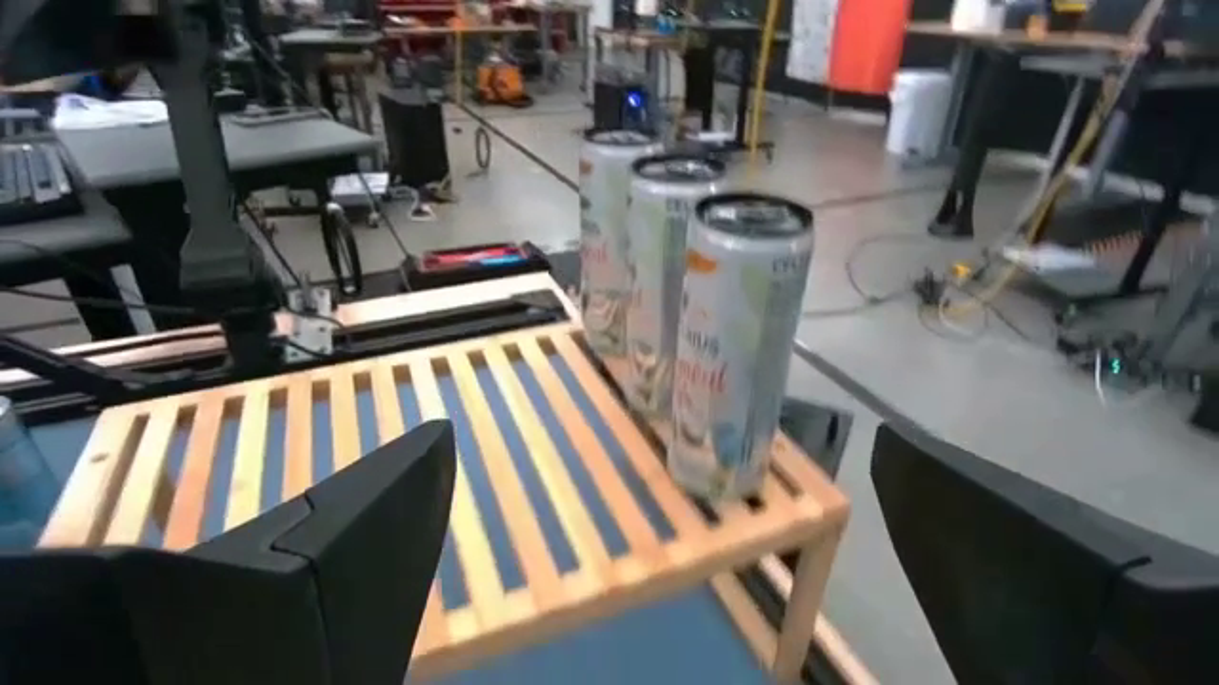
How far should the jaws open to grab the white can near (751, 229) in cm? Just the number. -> 5.2
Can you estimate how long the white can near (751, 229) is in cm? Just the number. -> 15.7
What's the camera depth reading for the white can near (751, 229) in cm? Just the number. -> 26.7
